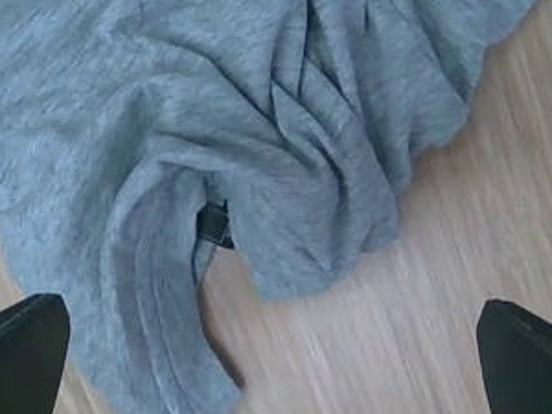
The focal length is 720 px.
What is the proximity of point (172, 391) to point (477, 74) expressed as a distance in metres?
0.169

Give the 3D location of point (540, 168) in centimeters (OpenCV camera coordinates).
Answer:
(9.9, -1.4, 26.8)

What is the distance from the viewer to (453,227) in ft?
0.908

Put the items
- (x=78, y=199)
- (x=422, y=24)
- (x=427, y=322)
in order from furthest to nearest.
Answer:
(x=427, y=322), (x=78, y=199), (x=422, y=24)

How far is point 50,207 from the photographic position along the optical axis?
10.47 inches

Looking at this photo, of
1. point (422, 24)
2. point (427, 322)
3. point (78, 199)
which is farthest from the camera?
point (427, 322)

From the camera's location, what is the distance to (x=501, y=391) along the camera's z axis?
135mm

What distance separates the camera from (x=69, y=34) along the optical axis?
26.5cm

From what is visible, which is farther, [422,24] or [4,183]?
[4,183]

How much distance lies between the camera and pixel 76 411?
314 mm

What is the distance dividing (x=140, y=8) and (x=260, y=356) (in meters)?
0.144

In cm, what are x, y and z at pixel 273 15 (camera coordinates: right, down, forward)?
(-0.1, -6.6, 25.0)

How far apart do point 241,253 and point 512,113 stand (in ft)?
0.376

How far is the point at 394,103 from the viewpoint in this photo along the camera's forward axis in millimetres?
254

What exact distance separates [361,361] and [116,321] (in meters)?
0.099

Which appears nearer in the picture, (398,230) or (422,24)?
(422,24)

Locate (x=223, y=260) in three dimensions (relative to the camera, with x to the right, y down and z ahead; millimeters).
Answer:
(-21, 22, 292)

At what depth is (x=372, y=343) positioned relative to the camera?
290 mm

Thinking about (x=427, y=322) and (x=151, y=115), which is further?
(x=427, y=322)

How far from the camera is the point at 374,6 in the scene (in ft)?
0.801

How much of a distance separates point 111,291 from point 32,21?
10.4cm

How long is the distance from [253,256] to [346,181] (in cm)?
4.9

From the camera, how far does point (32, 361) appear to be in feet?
0.427
